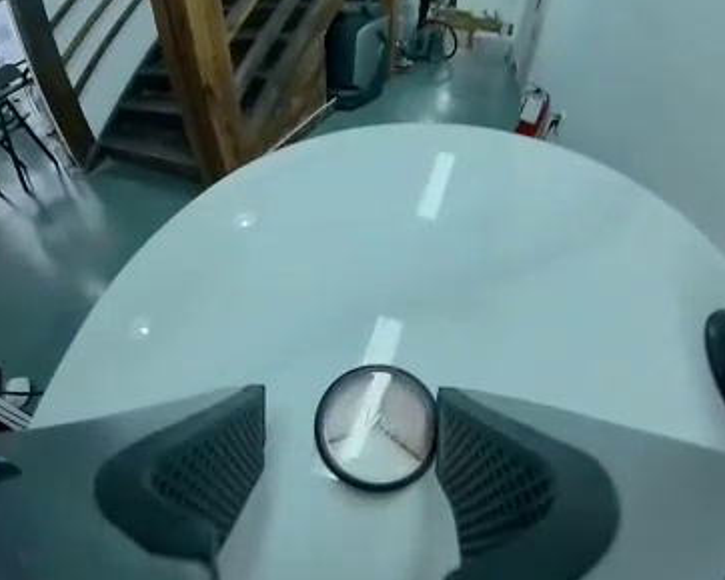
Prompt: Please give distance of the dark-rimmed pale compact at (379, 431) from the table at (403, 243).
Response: roughly 11.2 centimetres

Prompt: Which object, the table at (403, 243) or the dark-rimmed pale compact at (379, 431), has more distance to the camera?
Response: the table

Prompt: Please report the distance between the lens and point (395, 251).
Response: roughly 18.1 centimetres

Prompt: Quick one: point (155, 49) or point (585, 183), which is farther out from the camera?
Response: point (155, 49)

